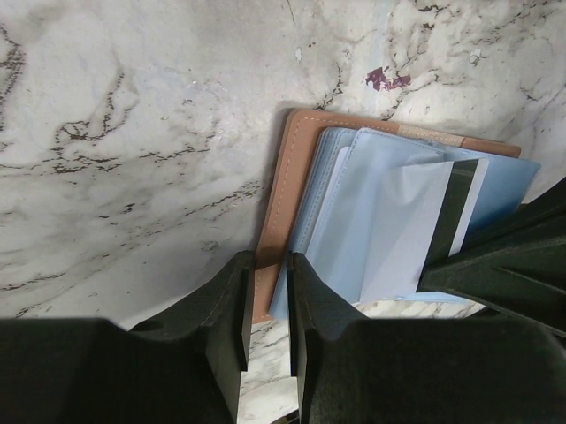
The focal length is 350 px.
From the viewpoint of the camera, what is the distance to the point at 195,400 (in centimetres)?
6.5

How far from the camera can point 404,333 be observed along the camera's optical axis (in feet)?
0.109

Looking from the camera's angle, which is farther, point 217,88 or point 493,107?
point 493,107

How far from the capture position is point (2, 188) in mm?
98

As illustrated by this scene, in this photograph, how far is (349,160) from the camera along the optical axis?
0.452ft

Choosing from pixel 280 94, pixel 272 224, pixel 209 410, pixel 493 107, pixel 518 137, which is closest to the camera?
pixel 209 410

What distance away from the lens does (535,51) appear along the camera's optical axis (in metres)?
0.188

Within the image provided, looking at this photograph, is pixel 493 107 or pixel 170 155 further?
pixel 493 107

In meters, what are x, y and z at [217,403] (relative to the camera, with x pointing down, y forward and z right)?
(0.044, 0.080, -0.016)

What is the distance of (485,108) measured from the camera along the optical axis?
188 mm

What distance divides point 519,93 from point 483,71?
0.136 feet

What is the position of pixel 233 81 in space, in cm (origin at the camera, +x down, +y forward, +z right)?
(-4.5, 11.6, -1.8)

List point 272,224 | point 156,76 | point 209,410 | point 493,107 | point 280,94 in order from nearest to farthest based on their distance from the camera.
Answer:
point 209,410 < point 156,76 < point 280,94 < point 272,224 < point 493,107

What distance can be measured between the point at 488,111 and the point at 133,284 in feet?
0.655

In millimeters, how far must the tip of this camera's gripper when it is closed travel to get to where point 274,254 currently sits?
7

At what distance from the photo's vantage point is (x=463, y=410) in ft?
0.095

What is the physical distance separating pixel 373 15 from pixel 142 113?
0.304ft

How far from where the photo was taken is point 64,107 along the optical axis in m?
0.097

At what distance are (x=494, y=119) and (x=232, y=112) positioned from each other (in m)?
0.160

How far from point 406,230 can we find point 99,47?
0.146 metres

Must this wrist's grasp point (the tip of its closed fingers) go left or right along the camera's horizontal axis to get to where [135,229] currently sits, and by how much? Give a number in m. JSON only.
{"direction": "left", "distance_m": 0.047}

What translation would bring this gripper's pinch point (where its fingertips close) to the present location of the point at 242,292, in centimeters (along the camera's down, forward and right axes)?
(0.7, -3.0, -0.8)

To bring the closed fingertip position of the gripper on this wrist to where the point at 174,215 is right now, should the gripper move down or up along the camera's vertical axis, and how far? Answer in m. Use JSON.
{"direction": "up", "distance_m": 0.019}

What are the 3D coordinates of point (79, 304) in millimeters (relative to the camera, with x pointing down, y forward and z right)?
(32, 125, -75)

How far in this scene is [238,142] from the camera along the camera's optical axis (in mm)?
127

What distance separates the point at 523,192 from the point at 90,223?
0.218m
